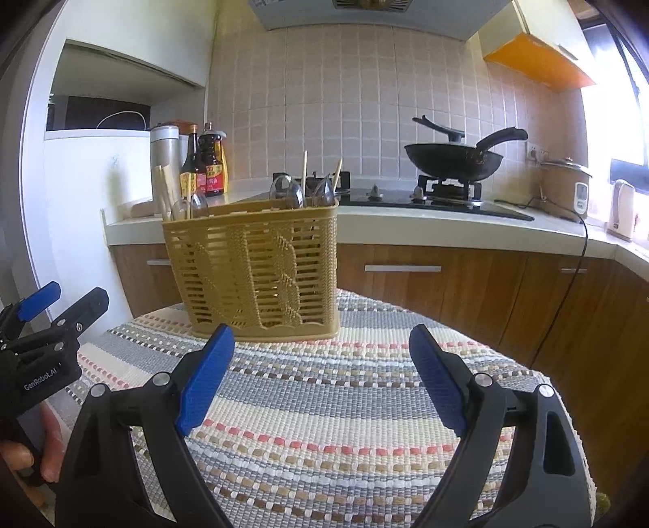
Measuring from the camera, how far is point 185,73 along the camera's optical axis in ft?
2.052

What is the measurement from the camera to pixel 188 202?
22.4 cm

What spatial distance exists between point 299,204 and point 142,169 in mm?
651

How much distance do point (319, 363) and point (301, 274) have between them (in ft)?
0.295

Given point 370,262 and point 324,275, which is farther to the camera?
point 370,262

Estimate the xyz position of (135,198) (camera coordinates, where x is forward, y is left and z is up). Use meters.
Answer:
(0.544, 0.535, 0.189)

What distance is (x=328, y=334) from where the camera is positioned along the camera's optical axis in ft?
0.879

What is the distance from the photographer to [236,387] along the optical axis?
20.3 centimetres

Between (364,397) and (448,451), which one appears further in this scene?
(364,397)

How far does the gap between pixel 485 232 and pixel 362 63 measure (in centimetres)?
82.9

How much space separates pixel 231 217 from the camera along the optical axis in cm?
21.0

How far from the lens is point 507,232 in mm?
373

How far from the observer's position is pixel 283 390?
20.1 cm

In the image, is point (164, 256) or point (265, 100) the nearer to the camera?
point (164, 256)

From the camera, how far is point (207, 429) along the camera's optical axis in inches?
6.13

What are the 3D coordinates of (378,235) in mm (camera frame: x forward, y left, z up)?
(399, -88, 46)

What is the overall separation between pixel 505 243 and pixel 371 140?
668mm

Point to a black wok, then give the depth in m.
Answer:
(454, 156), 0.523 m

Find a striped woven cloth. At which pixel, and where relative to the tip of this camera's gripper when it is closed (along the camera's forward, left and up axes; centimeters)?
(337, 414), offset (4.7, -1.0, -8.5)

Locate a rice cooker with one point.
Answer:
(564, 183)

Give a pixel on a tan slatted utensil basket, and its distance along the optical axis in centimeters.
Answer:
(260, 268), 23.2 centimeters
